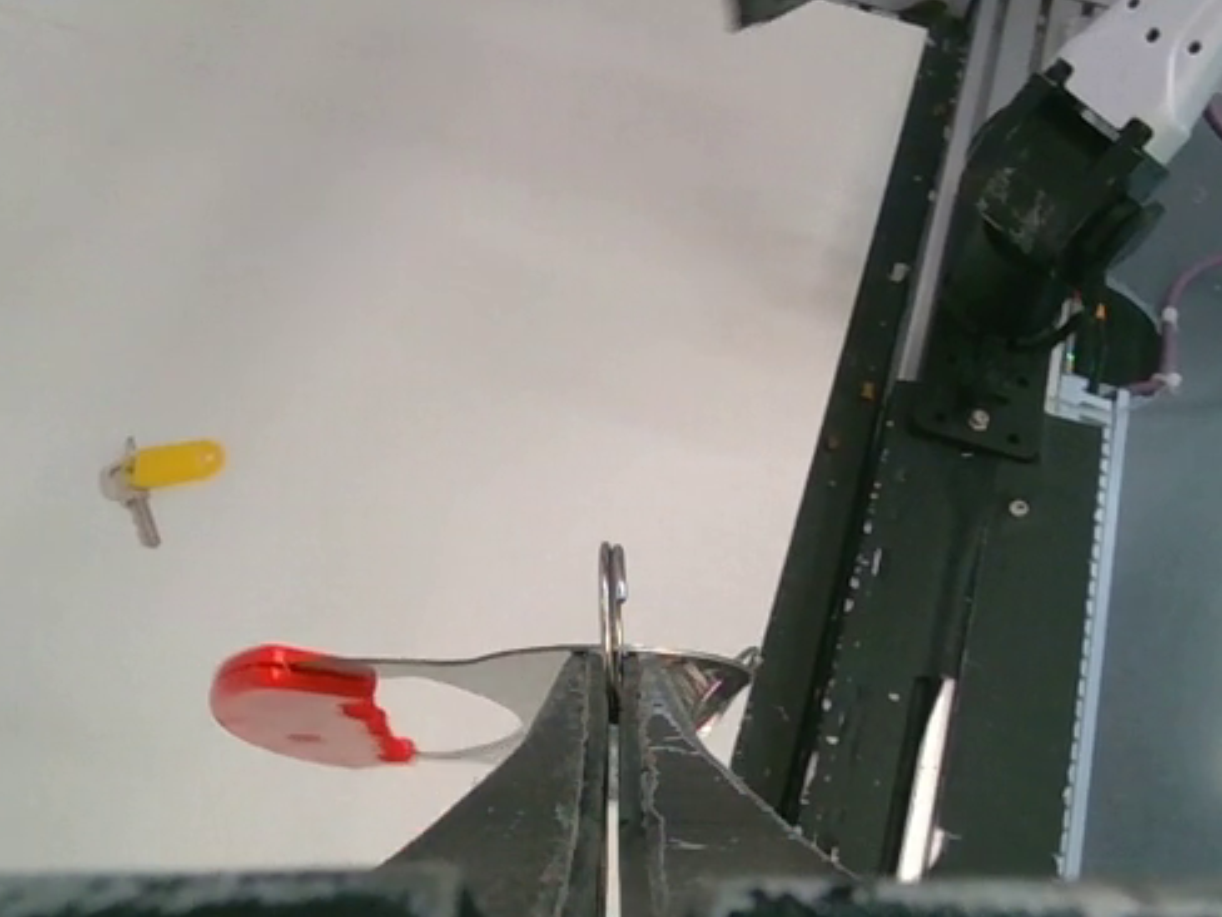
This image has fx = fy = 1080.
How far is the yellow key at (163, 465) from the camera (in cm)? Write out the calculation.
Physical size ≈ 4.7 cm
Endpoints: (128, 472), (224, 454)
Size in pixels = √((224 - 128)² + (472 - 454)²) = 98 px
Depth = focal length · physical size / size in pixels = 1080 · 4.7 / 98 = 51.8 cm
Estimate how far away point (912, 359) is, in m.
0.61
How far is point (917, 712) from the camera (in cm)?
51.0
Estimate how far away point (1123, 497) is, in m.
0.57
